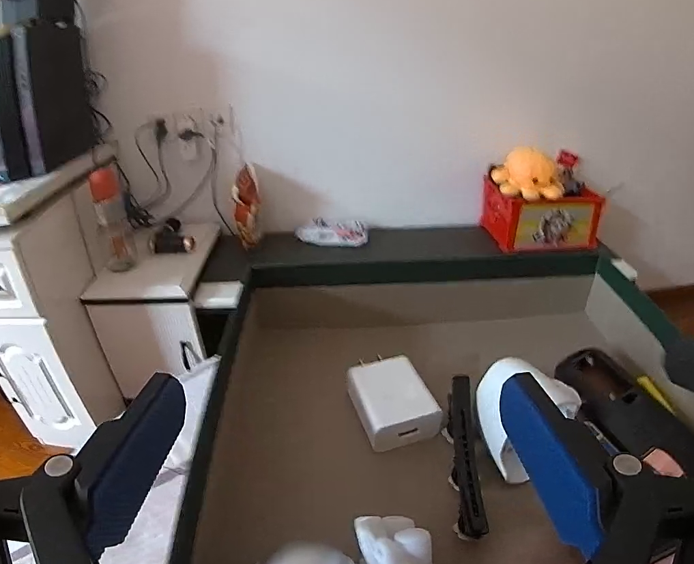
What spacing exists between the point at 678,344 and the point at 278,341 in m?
0.25

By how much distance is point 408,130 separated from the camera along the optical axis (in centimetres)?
112.2

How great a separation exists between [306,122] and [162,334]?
2.215ft

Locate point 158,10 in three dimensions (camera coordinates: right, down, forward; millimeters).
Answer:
(-516, -737, 891)

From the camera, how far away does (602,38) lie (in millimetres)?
997

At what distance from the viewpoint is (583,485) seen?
65mm

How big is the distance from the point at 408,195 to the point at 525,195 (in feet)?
1.15

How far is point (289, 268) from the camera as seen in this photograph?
29.0cm

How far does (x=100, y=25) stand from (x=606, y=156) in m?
1.65

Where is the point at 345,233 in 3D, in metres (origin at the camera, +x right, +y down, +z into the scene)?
(-0.004, -0.135, 1.164)

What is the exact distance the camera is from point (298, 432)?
22.8cm

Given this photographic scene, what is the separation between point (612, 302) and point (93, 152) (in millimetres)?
1189

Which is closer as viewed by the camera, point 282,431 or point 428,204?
point 282,431

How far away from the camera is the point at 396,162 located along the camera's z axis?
3.827ft

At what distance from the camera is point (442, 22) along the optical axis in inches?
38.47

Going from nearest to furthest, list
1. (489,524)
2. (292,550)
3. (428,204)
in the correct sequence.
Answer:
(292,550) < (489,524) < (428,204)

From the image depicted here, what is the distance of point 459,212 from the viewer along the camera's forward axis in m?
1.26

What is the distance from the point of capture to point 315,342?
0.977 feet

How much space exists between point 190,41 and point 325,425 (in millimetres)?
1102

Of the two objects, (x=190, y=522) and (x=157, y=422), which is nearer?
(x=157, y=422)

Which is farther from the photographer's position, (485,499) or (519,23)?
(519,23)

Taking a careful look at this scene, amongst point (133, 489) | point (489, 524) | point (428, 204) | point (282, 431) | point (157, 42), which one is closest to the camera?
point (133, 489)

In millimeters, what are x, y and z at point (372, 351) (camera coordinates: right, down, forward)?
(18, 48, 291)
